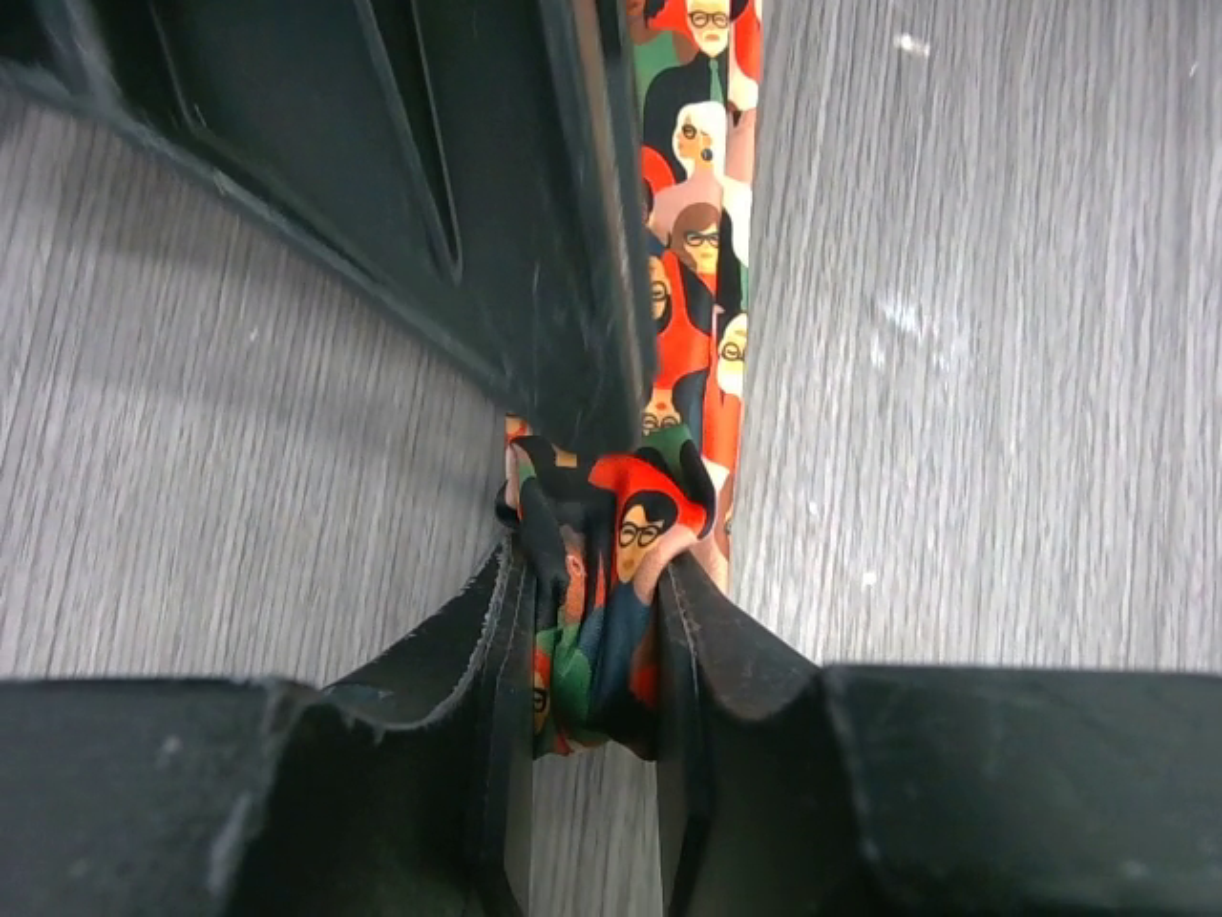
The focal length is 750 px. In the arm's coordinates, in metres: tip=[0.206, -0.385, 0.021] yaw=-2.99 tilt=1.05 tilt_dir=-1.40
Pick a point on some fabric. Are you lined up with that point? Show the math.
Fabric: pixel (600, 520)
Going straight down, the gripper lands at: (596, 554)
Gap right in the image ≈ 0.002 m
Gap up in the image ≈ 0.004 m
Image right, in the arm's axes = (cos(yaw), sin(yaw)) = (cos(-2.99), sin(-2.99)) = (-0.989, -0.151)
Image up, in the arm's axes = (-sin(yaw), cos(yaw)) = (0.151, -0.989)
Move = gap right × image right + gap up × image up = 0.002 × (-0.989, -0.151) + 0.004 × (0.151, -0.989) = (-0.001, -0.004) m
Target = tip + move = (0.206, -0.385) + (-0.001, -0.004) = (0.205, -0.389) m
Length of the move = √((-0.001)² + (-0.004)²) = 0.004 m
Lined up (within 0.02 m)? 0.004 < 0.02, so yes
